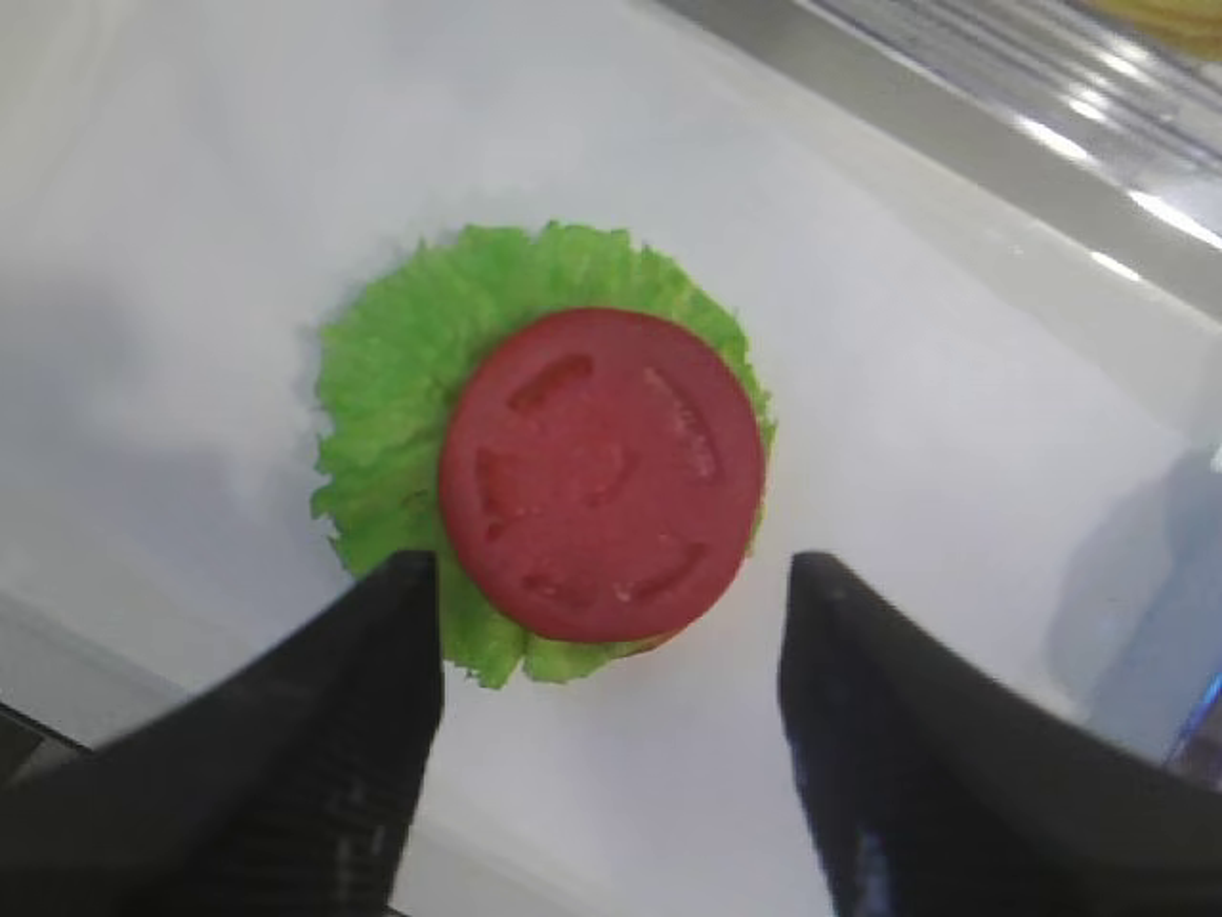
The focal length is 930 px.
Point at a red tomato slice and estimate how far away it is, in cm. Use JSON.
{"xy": [604, 449], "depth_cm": 22.4}
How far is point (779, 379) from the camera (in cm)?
25.9
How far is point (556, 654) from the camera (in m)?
0.239
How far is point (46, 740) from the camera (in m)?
0.239
